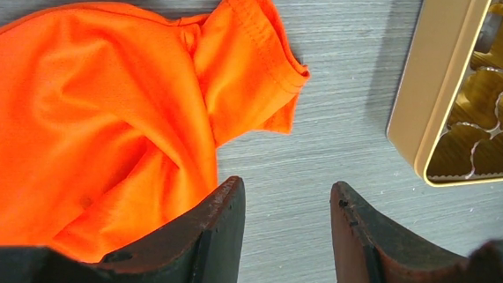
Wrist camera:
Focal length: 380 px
fingertip plane to the orange cloth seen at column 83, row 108 (inches) ... 3
side shift to align with the orange cloth (inches) ... left: 5
